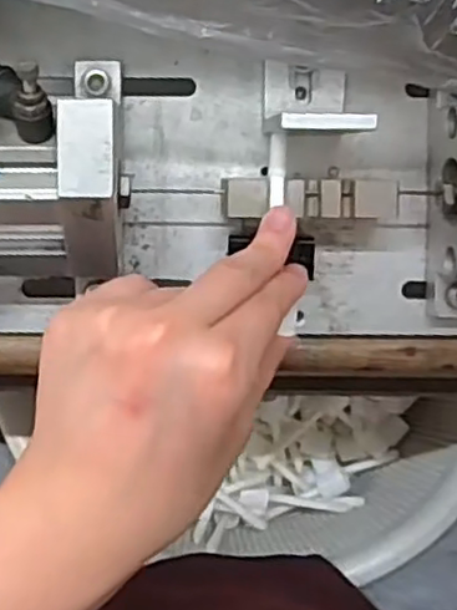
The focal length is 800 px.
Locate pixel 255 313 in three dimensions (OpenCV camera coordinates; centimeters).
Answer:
(0.9, 0.2, 27.9)

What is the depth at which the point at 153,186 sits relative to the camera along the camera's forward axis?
0.35 meters

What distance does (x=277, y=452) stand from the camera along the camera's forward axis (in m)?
0.62

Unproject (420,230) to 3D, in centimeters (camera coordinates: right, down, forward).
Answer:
(8.5, -3.4, 36.6)

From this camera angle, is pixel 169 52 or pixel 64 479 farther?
pixel 169 52

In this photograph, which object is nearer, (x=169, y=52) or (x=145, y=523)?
(x=145, y=523)

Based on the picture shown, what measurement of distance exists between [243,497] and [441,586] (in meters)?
0.14

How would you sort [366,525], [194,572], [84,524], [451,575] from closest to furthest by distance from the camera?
[84,524]
[194,572]
[451,575]
[366,525]

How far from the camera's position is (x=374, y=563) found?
1.810 feet

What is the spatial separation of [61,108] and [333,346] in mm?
170

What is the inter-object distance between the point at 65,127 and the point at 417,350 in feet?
0.64

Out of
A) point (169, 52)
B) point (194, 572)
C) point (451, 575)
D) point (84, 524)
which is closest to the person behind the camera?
point (84, 524)

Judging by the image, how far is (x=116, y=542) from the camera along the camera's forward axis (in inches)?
10.30

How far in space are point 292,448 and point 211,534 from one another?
0.09m

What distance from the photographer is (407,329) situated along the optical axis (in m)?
0.38

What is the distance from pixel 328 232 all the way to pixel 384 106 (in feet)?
0.20

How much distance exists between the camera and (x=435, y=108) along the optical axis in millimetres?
355

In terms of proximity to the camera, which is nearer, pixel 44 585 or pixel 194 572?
pixel 44 585

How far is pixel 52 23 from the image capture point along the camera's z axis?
1.099ft

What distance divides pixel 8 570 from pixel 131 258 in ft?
0.47

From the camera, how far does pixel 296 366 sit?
377mm

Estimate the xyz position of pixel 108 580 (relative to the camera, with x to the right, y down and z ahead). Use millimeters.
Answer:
(-39, 86, 267)

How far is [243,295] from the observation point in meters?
0.28
